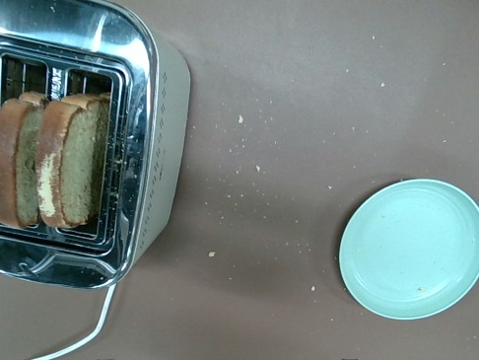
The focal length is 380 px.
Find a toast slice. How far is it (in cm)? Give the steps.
Pixel: (19, 119)
Edge pixels: (9, 226), (19, 95)
Apparent span = sqrt((19 - 9)^2 + (226 - 95)^2) = 131 px
Real span: about 9.9 cm
Distance from the camera = focal length * real span / apparent span = 380 * 9.9 / 131 = 28.7 cm
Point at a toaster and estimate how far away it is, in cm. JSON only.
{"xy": [56, 41], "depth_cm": 29.1}
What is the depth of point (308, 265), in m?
0.536
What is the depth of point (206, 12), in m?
0.449
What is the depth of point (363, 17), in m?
0.450
